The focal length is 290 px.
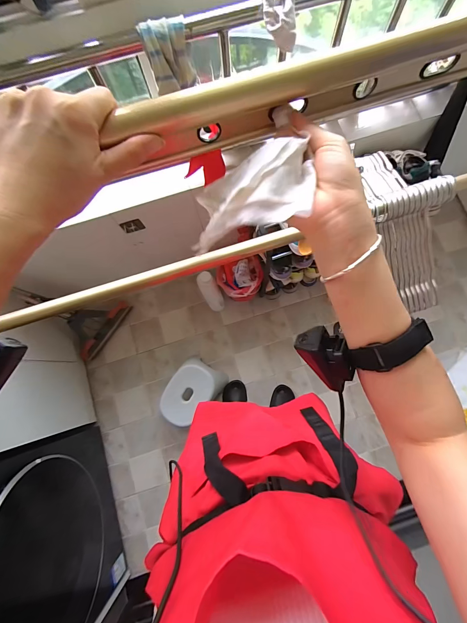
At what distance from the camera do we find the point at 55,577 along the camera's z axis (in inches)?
50.87

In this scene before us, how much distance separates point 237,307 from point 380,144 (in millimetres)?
881

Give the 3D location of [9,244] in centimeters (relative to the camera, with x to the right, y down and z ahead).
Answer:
(-14.0, -4.2, 18.8)

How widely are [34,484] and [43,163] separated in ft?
5.148

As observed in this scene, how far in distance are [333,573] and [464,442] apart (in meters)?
0.153

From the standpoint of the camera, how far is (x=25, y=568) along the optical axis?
124.3 centimetres

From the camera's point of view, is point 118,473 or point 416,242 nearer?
point 416,242

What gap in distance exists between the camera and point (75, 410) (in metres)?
1.368

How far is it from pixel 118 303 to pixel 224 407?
3.063 feet

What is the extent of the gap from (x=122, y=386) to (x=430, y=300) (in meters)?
1.350

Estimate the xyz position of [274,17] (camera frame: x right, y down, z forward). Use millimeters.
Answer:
(74, -525, 514)

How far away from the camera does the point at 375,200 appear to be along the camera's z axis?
20.78 inches

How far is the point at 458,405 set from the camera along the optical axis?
0.251 meters

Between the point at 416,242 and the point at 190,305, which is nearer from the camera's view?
the point at 416,242

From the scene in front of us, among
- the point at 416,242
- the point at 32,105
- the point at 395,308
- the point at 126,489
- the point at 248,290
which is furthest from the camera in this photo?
the point at 126,489

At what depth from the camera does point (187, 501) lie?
41.7 cm

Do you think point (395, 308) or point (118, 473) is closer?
point (395, 308)

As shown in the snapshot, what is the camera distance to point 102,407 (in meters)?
1.450

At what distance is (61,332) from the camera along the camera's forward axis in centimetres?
145.5

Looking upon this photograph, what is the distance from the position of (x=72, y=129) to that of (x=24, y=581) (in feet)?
5.845

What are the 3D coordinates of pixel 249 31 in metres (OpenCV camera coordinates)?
(0.045, -0.762, 0.785)

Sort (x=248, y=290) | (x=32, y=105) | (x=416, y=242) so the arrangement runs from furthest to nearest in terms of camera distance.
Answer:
(x=248, y=290)
(x=416, y=242)
(x=32, y=105)

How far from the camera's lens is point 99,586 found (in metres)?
1.071
